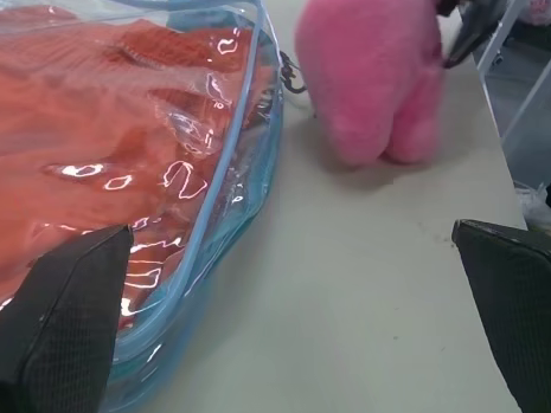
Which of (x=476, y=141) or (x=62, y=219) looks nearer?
(x=62, y=219)

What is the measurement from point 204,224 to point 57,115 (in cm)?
7.8

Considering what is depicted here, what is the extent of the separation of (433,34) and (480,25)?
49mm

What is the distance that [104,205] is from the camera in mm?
142

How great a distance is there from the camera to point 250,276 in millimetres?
161

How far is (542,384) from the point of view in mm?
76

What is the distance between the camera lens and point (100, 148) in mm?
162

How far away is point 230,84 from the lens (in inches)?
8.33

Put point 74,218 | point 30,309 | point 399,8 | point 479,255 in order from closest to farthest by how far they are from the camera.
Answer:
1. point 30,309
2. point 479,255
3. point 74,218
4. point 399,8

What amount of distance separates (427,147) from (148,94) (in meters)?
0.139

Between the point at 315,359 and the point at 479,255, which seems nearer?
the point at 479,255

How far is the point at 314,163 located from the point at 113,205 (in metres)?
0.109

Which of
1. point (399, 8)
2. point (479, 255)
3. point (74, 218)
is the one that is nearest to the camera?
point (479, 255)

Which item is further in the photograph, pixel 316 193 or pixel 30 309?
pixel 316 193

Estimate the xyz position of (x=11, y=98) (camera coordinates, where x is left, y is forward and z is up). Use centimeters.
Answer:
(10.4, 17.6, 4.3)

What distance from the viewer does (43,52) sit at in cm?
20.7

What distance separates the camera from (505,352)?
0.282 feet

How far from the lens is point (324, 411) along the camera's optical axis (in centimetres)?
13.4

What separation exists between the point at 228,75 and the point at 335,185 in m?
0.071

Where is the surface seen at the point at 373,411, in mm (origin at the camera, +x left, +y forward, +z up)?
(-28, 136, -59)

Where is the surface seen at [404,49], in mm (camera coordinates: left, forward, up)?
(-57, 209, 70)

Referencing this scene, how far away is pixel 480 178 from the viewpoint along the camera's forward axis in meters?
0.245

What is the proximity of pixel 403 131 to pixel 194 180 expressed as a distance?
0.395ft
